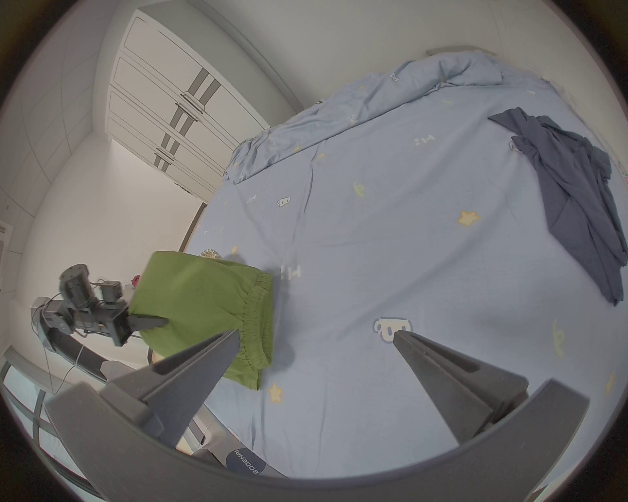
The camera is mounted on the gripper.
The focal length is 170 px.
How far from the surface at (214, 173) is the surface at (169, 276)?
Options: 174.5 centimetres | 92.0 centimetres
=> 174.5 centimetres
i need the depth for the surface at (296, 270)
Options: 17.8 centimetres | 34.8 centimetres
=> 34.8 centimetres
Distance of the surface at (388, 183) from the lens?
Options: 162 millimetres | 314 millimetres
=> 314 millimetres
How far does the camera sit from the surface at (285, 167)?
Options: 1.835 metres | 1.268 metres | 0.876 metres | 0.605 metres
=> 0.605 metres
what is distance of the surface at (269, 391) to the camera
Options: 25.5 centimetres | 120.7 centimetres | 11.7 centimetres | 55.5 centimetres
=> 25.5 centimetres
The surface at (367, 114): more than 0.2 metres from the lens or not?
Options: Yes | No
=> Yes
